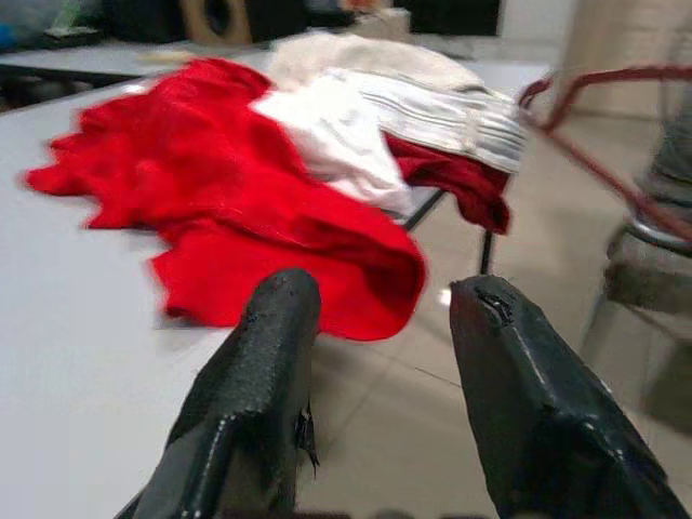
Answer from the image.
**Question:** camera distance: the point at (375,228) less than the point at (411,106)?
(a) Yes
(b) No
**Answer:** (a) Yes

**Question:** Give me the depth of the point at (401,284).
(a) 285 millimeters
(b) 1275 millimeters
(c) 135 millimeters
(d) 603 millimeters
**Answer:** (a) 285 millimeters

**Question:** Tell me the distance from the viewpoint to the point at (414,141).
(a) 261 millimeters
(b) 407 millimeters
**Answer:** (b) 407 millimeters

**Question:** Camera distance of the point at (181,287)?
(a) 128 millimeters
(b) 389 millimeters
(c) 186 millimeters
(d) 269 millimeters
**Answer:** (d) 269 millimeters

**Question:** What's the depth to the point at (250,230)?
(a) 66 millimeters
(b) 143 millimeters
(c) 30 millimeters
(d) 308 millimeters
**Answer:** (d) 308 millimeters

